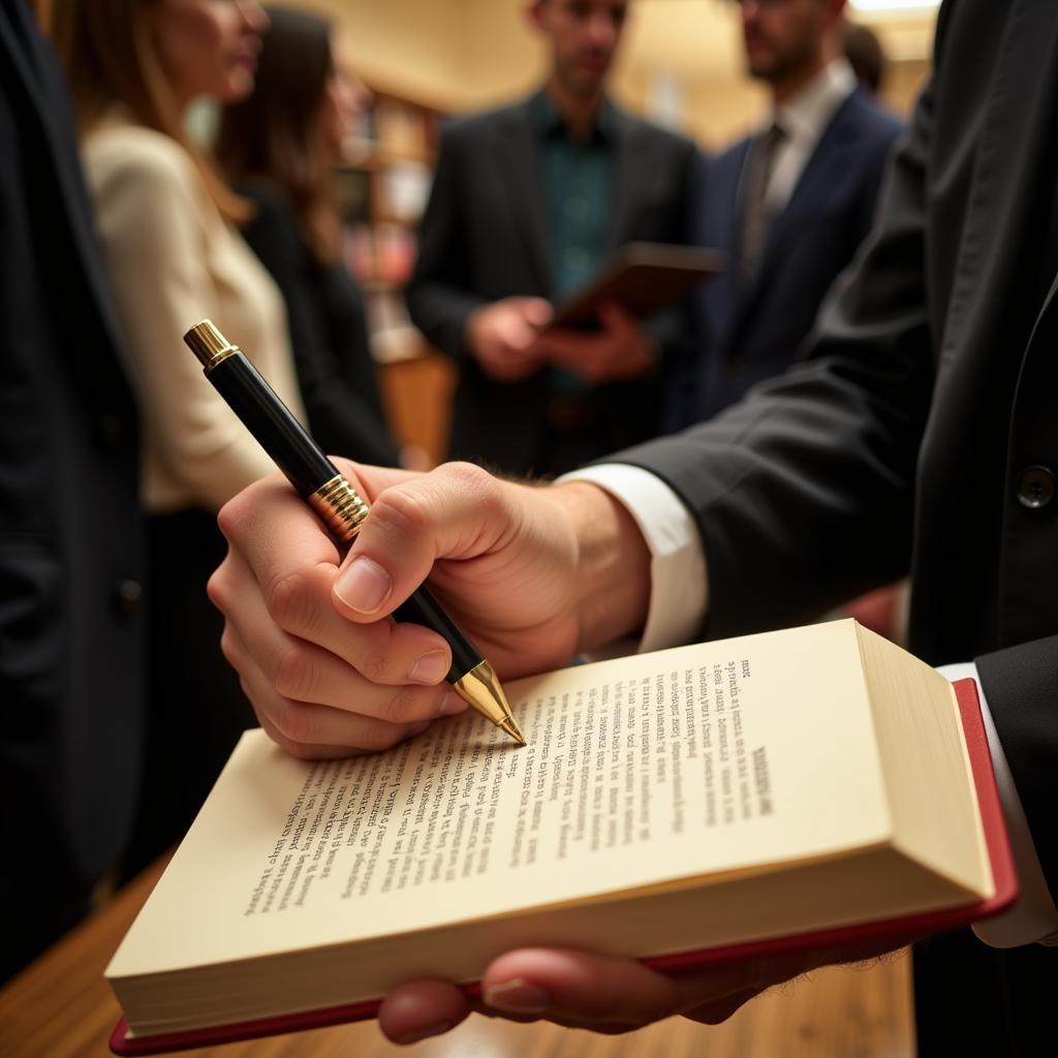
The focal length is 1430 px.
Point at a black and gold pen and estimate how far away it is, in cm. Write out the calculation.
Position in the image: (337, 503)
Opposite edges: (196, 325), (524, 742)
Apparent span = sqrt((524 - 196)**2 + (742 - 325)**2) = 531 px
Real span ~ 13.5 cm
Distance from the camera = focal length * real span / apparent span = 1430 * 13.5 / 531 = 36.4 cm
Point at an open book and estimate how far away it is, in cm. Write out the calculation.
Position in the image: (577, 837)
Opposite edges: (126, 938), (983, 748)
Apparent span = sqrt((983 - 126)**2 + (938 - 748)**2) = 878 px
Real span ~ 18.5 cm
Distance from the camera = focal length * real span / apparent span = 1430 * 18.5 / 878 = 30.1 cm
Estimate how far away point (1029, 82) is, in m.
0.396
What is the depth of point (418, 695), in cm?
35.8
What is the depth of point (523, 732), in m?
0.354
